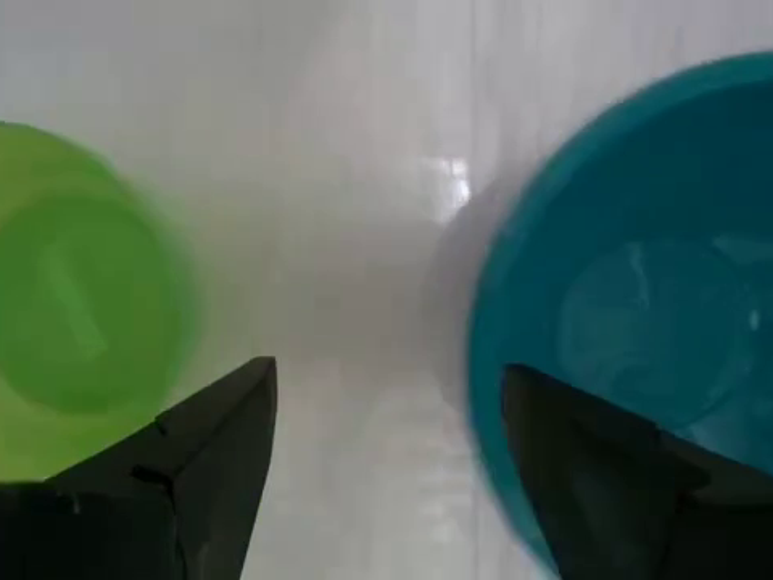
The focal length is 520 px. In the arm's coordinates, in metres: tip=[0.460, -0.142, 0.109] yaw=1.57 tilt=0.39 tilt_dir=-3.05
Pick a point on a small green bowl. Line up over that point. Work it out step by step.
Small green bowl: at (12, 306)
Spot straight below the gripper: (379, 345)
Error right in the image ~ -0.153 m
Error up in the image ~ 0.016 m
Image right, in the arm's axes = (cos(yaw), sin(yaw)) = (cos(1.57), sin(1.57)) = (0.001, 1.000)
Image up, in the arm's axes = (-sin(yaw), cos(yaw)) = (-1.000, 0.001)
Move = error right * image right + error up * image up = -0.153 * (0.001, 1.000) + 0.016 * (-1.000, 0.001) = (-0.016, -0.153) m
Goal = tip + move = (0.460, -0.142) + (-0.016, -0.153) = (0.444, -0.295) m
Distance to move = sqrt((-0.016)**2 + (-0.153)**2) = 0.154 m
Lined up to begin with (within 0.02 m)? 0.154 >= 0.02, so no
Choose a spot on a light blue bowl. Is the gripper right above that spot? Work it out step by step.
Light blue bowl: at (667, 290)
Spot straight below the gripper: (379, 345)
Error right in the image ~ 0.108 m
Error up in the image ~ 0.022 m
Image right, in the arm's axes = (cos(yaw), sin(yaw)) = (cos(1.57), sin(1.57)) = (0.001, 1.000)
Image up, in the arm's axes = (-sin(yaw), cos(yaw)) = (-1.000, 0.001)
Move = error right * image right + error up * image up = 0.108 * (0.001, 1.000) + 0.022 * (-1.000, 0.001) = (-0.022, 0.108) m
Goal = tip + move = (0.460, -0.142) + (-0.022, 0.108) = (0.438, -0.034) m
Distance to move = sqrt((-0.022)**2 + 0.108**2) = 0.110 m
Lined up (within 0.02 m)? 0.110 >= 0.02, so no
